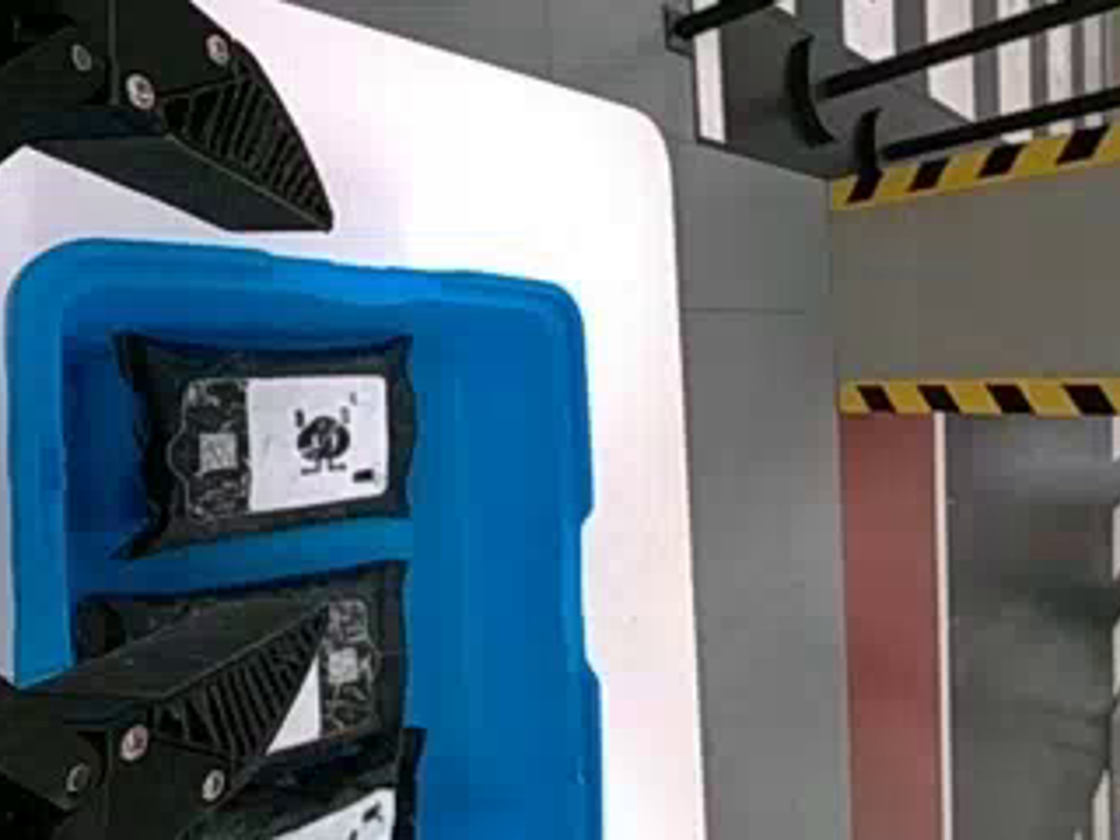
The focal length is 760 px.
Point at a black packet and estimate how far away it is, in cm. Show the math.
Location: (278, 428)
Edges: (145, 445), (414, 436)
Size in the image = √((414 - 145)² + (445 - 436)²) = 269 px
True size ≈ 11.6 cm
Depth = focal length · true size / size in the image = 760 · 11.6 / 269 = 32.8 cm
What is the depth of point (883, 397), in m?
2.292
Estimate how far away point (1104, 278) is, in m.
1.859
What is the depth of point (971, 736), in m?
3.363
